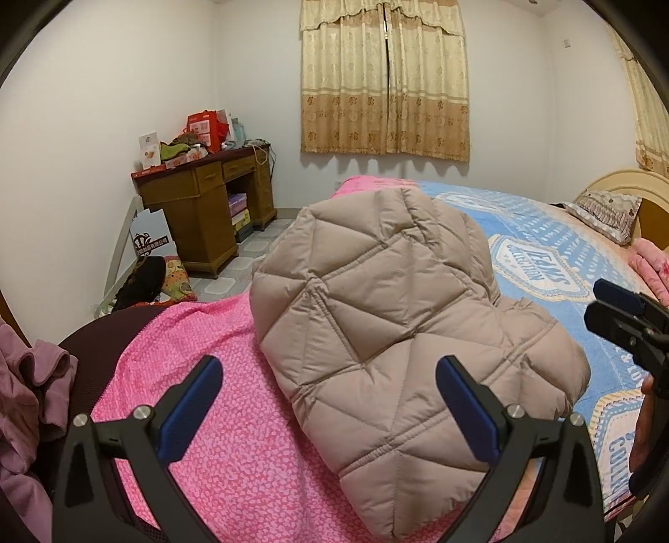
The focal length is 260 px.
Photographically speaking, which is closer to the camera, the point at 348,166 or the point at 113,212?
the point at 113,212

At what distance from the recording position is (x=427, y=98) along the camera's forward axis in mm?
1505

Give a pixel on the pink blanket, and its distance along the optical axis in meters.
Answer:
[234, 439], 0.167 meters

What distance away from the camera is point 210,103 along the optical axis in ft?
5.729

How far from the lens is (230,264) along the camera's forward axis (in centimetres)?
171.5

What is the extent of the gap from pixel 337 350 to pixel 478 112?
7.648ft

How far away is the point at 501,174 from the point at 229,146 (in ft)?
7.570

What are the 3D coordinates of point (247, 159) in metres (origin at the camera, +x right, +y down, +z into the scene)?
(-0.608, -0.959, 1.715)

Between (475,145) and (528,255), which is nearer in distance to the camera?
(528,255)

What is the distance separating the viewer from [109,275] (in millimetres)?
1155

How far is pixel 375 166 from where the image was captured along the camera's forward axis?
196.6cm

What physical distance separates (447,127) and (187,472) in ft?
7.503

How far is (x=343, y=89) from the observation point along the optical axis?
1612 millimetres

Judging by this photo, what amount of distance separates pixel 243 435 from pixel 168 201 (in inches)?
60.57

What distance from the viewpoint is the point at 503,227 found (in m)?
0.603

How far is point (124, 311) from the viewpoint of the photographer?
0.302 metres

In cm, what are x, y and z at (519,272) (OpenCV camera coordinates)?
(35.6, -2.4, 37.9)
